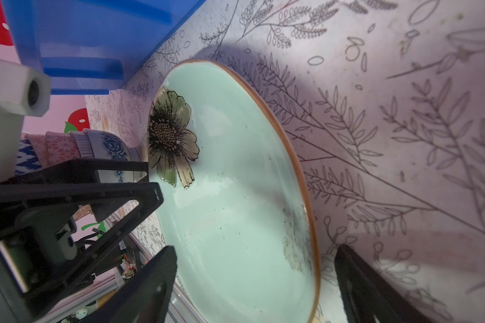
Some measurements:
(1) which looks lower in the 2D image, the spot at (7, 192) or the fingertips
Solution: In the 2D image, the fingertips appear lower than the spot at (7, 192).
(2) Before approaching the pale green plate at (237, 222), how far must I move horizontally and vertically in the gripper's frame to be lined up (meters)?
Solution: The gripper should go 0.012 meters to the left and 0.020 meters down.
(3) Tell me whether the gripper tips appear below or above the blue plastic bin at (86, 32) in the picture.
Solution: In the picture, the gripper tips are below the blue plastic bin at (86, 32).
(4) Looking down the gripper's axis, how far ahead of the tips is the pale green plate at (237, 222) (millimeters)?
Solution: 41 millimeters.
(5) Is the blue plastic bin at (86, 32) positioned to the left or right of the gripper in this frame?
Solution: My answer: left.
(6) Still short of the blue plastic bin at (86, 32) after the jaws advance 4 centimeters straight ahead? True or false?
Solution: True
